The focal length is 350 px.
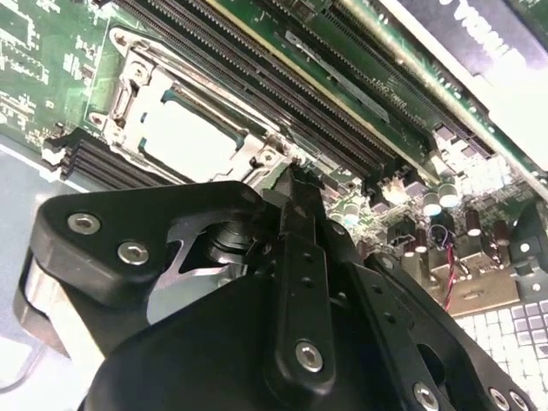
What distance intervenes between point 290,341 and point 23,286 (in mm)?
63

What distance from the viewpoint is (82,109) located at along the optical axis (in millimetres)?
182

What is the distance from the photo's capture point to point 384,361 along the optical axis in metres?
0.069

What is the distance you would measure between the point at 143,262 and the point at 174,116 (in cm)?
10.4

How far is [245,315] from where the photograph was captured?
0.074 metres

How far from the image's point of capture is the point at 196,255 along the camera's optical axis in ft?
0.363

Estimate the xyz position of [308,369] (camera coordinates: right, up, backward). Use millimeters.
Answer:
(6, -29, -61)

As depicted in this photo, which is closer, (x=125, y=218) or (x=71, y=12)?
(x=125, y=218)

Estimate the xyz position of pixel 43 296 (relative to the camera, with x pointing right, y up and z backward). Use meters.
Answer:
(-0.049, -0.020, -0.073)

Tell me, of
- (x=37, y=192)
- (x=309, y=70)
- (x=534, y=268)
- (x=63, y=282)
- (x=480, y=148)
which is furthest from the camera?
(x=37, y=192)

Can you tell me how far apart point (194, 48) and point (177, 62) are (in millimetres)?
12

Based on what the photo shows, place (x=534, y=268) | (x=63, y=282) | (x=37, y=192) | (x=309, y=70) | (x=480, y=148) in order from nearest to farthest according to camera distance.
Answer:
1. (x=63, y=282)
2. (x=309, y=70)
3. (x=480, y=148)
4. (x=534, y=268)
5. (x=37, y=192)

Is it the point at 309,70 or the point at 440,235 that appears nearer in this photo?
the point at 309,70

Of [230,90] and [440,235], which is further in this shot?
[440,235]

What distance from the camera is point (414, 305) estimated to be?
10.2 cm

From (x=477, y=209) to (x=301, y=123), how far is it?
0.100 m

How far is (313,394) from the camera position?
0.058 meters

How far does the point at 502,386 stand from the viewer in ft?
0.265

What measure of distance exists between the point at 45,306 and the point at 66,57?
0.133 meters

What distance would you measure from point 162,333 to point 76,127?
0.171 m

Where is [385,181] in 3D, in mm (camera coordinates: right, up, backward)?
(49, 11, -152)

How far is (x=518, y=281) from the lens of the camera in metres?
0.164

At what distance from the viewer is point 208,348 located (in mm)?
64
